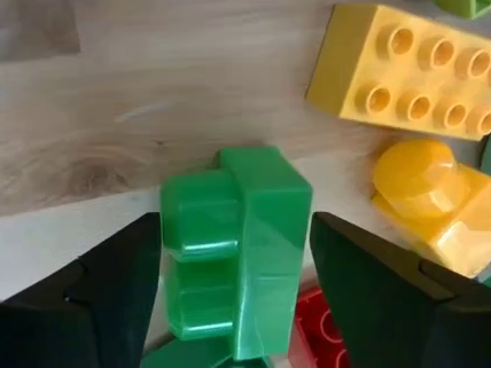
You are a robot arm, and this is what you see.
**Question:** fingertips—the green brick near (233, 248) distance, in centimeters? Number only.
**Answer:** 1

